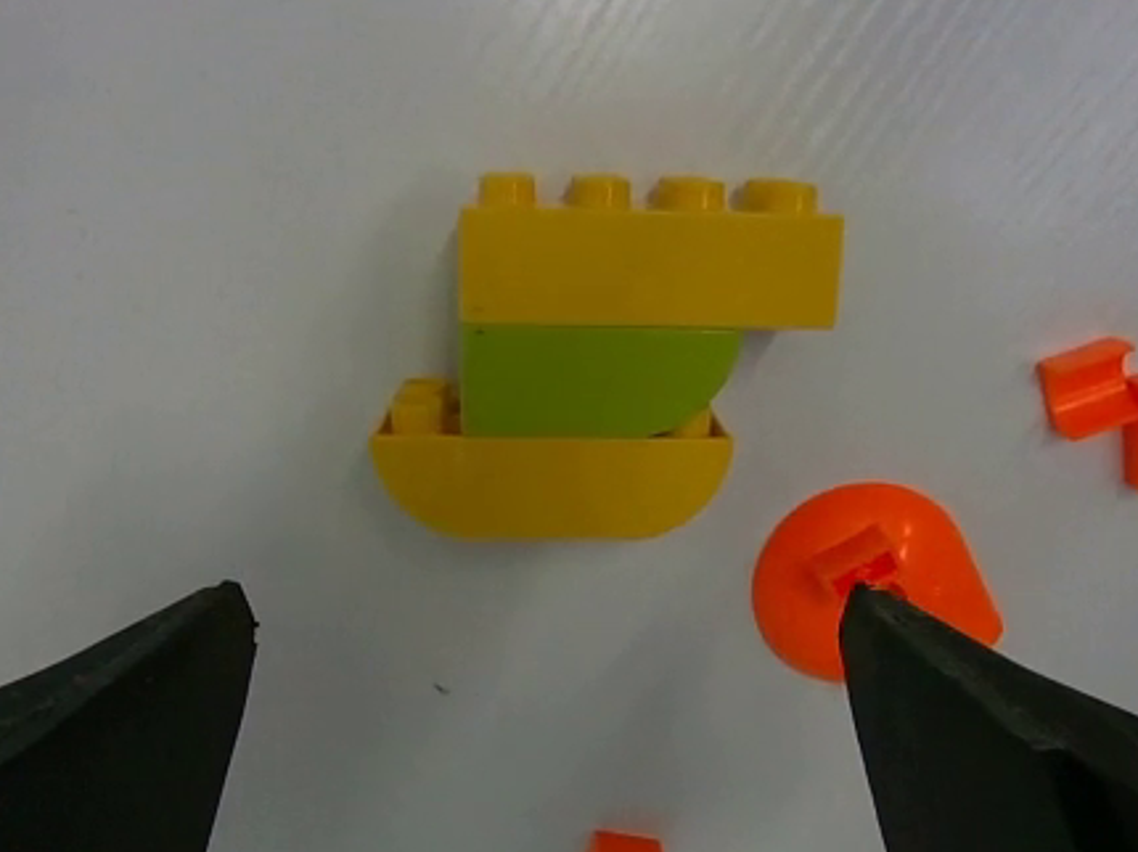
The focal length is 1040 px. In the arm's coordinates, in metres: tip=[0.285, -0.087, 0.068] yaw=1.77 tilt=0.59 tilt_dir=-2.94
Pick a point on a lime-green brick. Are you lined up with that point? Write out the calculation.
Lime-green brick: at (535, 379)
Where the gripper would land: (550, 530)
Offset right in the image ~ -0.002 m
Offset up in the image ~ 0.027 m
Image right, in the arm's axes = (cos(yaw), sin(yaw)) = (cos(1.77), sin(1.77)) = (-0.198, 0.980)
Image up, in the arm's axes = (-sin(yaw), cos(yaw)) = (-0.980, -0.198)
Move = offset right * image right + offset up * image up = -0.002 * (-0.198, 0.980) + 0.027 * (-0.980, -0.198) = (-0.026, -0.007) m
Goal = tip + move = (0.285, -0.087) + (-0.026, -0.007) = (0.259, -0.094) m
Distance to move = sqrt((-0.026)**2 + (-0.007)**2) = 0.027 m
Lined up (within 0.02 m)? 0.027 >= 0.02, so no
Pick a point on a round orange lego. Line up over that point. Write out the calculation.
Round orange lego: at (882, 535)
Where the gripper would land: (550, 530)
Offset right in the image ~ 0.066 m
Offset up in the image ~ -0.009 m
Image right, in the arm's axes = (cos(yaw), sin(yaw)) = (cos(1.77), sin(1.77)) = (-0.198, 0.980)
Image up, in the arm's axes = (-sin(yaw), cos(yaw)) = (-0.980, -0.198)
Move = offset right * image right + offset up * image up = 0.066 * (-0.198, 0.980) + (-0.009) * (-0.980, -0.198) = (-0.004, 0.066) m
Goal = tip + move = (0.285, -0.087) + (-0.004, 0.066) = (0.281, -0.021) m
Distance to move = sqrt((-0.004)**2 + 0.066**2) = 0.066 m
Lined up already (within 0.02 m)? 0.066 >= 0.02, so no
